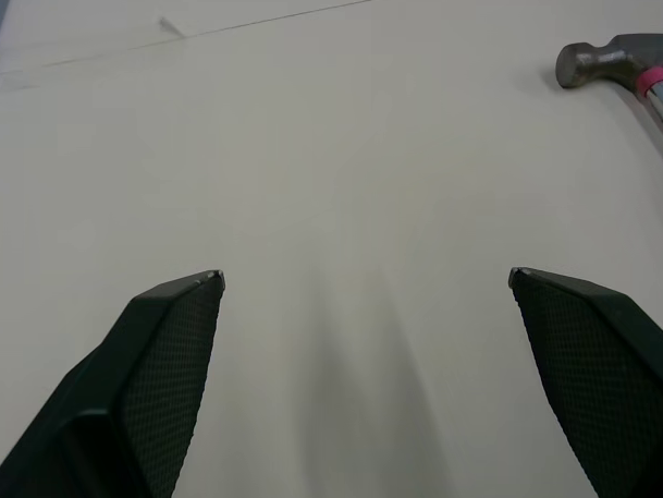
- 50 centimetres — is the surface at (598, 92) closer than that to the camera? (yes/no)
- Yes.
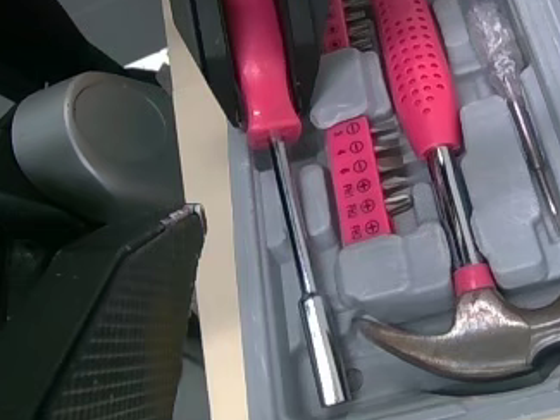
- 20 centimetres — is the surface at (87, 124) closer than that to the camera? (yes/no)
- No.
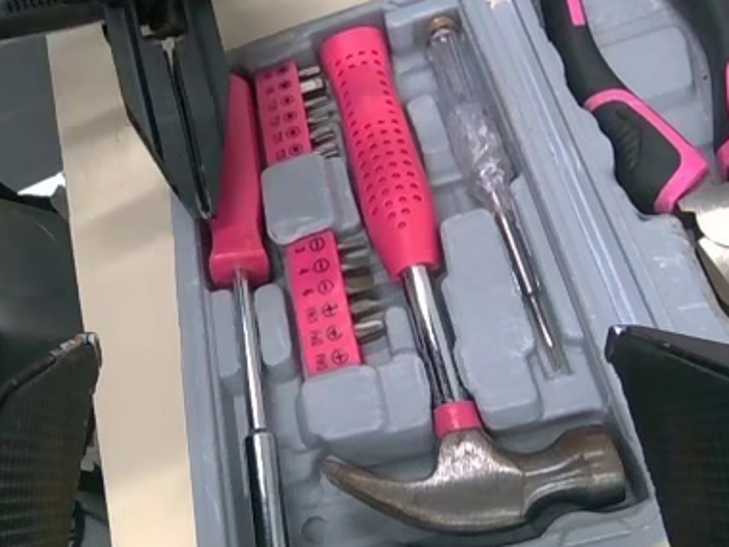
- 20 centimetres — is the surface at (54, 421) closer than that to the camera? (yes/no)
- Yes.
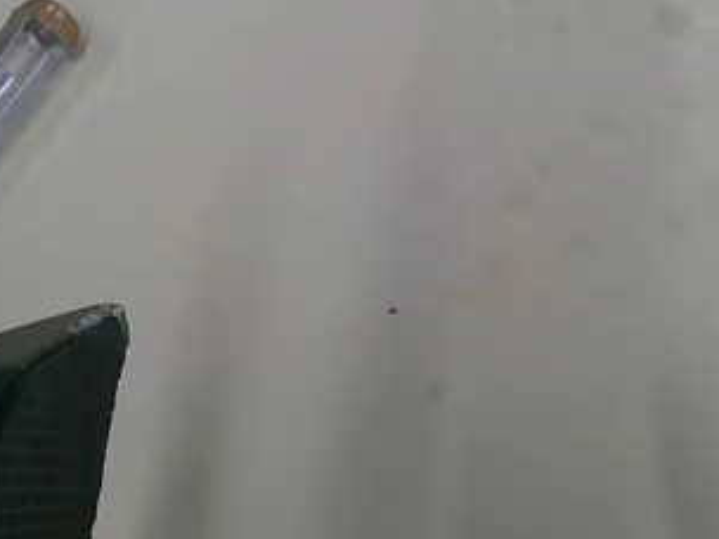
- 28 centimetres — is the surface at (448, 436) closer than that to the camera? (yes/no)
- Yes.
